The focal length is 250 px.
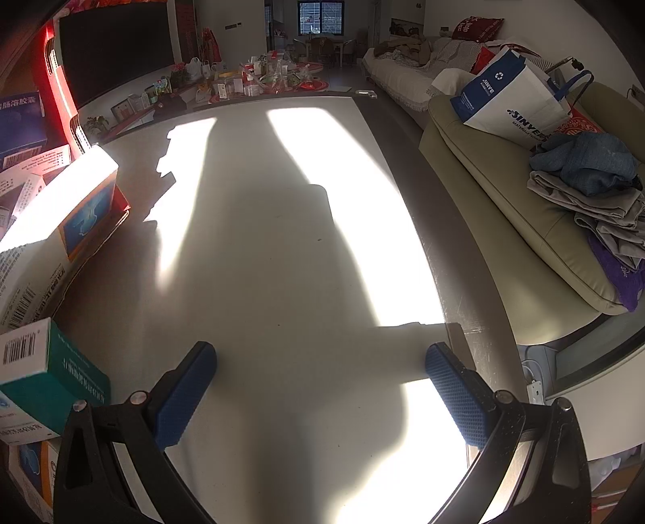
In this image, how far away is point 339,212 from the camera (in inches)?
7.07

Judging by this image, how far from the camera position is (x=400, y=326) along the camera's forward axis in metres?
0.126

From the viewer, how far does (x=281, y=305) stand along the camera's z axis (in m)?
0.134

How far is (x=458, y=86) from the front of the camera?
0.771 m

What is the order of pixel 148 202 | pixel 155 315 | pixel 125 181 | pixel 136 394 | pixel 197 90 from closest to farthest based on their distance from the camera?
pixel 136 394
pixel 155 315
pixel 148 202
pixel 125 181
pixel 197 90

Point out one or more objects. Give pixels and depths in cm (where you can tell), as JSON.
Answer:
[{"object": "teal box", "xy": [53, 379]}, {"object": "cluttered low table", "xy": [274, 81], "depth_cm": 108.9}, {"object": "sunlit white box", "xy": [53, 210]}, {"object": "paper bag", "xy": [508, 101]}, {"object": "sofa", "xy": [504, 194], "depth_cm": 48.0}]

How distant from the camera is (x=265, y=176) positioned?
21.1cm

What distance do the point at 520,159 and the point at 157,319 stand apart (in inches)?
32.37

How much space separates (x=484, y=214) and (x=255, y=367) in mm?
736

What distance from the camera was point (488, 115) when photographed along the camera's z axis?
1.685 feet

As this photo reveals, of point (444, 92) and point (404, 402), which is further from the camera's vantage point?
point (444, 92)

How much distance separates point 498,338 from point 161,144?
1.539 ft

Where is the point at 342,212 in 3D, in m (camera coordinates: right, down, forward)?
(0.016, -0.043, 0.180)

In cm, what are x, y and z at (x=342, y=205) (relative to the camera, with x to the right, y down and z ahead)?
(1.6, -5.0, 18.4)

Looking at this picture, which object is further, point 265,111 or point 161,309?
point 265,111

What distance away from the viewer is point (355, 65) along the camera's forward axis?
392.4 cm

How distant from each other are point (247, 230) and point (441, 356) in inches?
5.71

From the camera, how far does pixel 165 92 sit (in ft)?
6.206
